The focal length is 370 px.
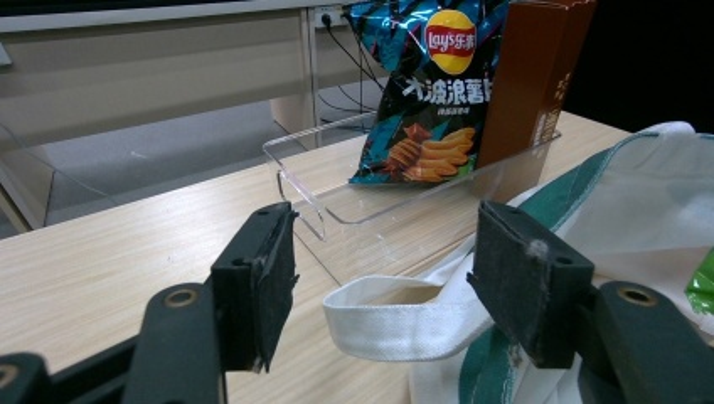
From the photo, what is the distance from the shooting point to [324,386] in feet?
0.770

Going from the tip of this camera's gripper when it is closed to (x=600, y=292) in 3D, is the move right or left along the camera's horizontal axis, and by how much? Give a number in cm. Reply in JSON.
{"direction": "right", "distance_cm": 3.3}

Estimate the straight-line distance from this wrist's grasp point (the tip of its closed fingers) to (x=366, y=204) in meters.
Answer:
0.284

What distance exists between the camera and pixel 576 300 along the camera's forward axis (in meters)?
0.069

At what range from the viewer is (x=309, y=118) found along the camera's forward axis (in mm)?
1743

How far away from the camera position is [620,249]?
0.825ft

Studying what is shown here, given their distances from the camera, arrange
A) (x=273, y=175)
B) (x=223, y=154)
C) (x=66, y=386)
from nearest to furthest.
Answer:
(x=66, y=386) < (x=273, y=175) < (x=223, y=154)

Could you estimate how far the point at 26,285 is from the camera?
0.996ft

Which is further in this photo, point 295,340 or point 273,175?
point 273,175

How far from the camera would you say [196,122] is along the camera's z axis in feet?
7.048

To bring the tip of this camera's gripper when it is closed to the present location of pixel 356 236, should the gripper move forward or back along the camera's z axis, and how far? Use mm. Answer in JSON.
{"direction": "forward", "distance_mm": 145}

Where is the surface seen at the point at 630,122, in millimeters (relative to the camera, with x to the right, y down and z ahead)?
(804, -237, 1068)

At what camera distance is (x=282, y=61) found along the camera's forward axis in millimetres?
1524

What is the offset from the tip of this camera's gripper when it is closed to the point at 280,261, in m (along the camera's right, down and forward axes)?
(-0.027, 0.006, -0.028)

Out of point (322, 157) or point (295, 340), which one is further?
point (322, 157)

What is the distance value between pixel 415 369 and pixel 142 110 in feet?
4.706

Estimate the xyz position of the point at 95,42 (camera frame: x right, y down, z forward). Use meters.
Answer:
(-0.837, -0.510, 1.159)

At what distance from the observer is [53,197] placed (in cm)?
152.3

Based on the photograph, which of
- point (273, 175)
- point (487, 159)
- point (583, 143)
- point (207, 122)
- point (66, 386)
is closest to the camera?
point (66, 386)

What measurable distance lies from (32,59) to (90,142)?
959 millimetres

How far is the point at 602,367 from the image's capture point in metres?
0.061

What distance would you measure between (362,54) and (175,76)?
2.567 ft

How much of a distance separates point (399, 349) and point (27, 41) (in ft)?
4.765

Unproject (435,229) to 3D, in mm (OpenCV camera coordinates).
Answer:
(70, 24, 329)

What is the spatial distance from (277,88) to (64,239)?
1.329 meters

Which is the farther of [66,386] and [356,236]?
[356,236]
